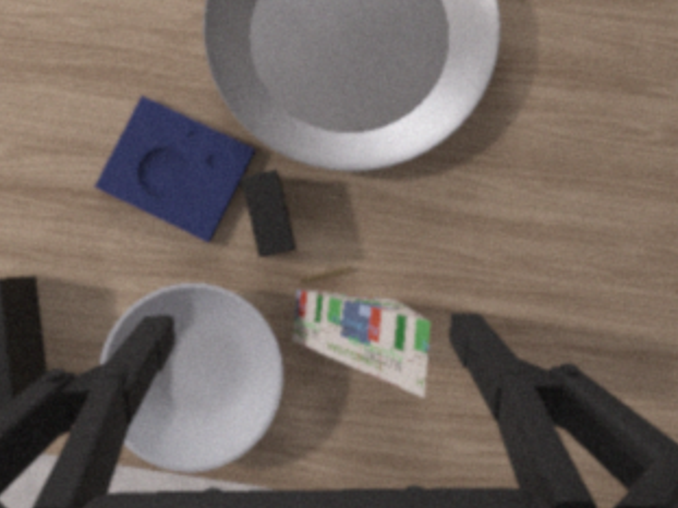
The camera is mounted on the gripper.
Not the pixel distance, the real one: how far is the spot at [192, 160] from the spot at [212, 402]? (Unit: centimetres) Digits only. 19.5
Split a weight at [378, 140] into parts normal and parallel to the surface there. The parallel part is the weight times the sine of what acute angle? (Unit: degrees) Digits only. 29
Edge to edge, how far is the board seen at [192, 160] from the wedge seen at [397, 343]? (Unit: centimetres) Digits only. 8.2
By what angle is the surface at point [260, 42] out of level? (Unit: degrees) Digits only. 2
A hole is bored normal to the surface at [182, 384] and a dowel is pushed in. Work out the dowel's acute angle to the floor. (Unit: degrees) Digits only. 90
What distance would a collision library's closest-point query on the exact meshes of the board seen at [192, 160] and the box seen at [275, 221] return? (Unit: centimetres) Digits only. 0.6
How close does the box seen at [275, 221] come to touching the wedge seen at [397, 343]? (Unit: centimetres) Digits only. 3.2
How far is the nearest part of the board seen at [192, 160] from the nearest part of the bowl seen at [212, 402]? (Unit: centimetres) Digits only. 3.8
